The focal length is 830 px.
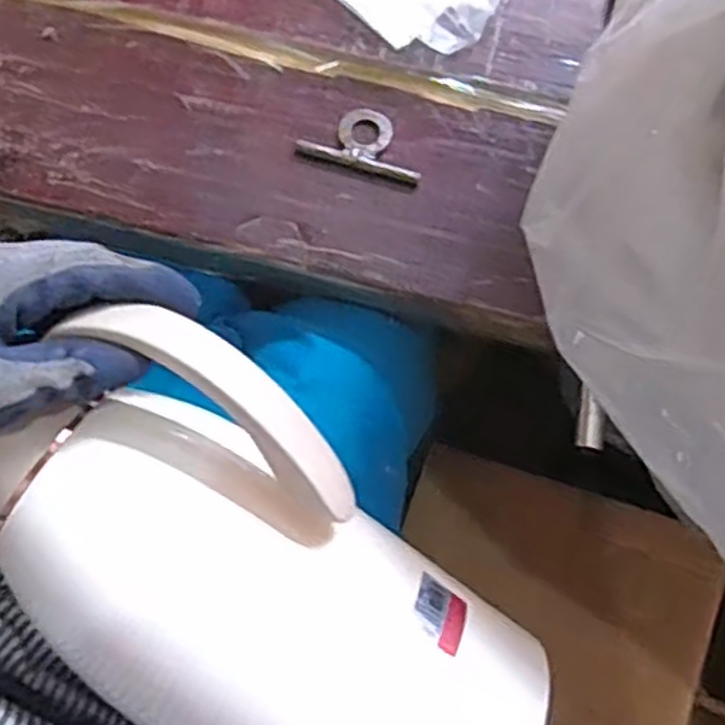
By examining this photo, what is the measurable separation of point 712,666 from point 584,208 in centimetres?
52.7

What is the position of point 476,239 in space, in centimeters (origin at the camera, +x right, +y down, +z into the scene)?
(6.3, -7.0, 46.6)

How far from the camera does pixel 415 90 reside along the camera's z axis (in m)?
0.48

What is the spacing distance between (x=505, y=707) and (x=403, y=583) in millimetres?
63

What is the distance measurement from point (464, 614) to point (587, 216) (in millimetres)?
182

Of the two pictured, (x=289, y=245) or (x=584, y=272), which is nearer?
(x=584, y=272)

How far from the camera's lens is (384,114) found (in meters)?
0.48

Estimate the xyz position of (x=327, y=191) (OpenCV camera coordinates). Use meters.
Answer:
(-0.020, -0.098, 0.466)

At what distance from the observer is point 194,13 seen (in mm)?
476

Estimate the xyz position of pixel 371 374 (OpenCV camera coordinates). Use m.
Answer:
(0.005, 0.006, 0.517)

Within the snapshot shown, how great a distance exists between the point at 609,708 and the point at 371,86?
1.580ft

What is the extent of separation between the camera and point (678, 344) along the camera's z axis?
30.8cm

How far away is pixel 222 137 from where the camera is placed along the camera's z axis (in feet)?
1.53

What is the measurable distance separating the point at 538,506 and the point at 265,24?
0.41 meters

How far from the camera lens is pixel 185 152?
18.33 inches

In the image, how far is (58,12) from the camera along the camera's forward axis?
18.50 inches

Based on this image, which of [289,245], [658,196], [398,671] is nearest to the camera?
[658,196]

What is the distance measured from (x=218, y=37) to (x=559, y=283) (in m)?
0.27

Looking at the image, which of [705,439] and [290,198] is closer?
[705,439]

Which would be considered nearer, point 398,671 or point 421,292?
point 398,671

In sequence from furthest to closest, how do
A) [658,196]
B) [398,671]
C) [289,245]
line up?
[289,245] → [398,671] → [658,196]

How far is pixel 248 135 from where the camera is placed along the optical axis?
468mm

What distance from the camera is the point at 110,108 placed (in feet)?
1.52
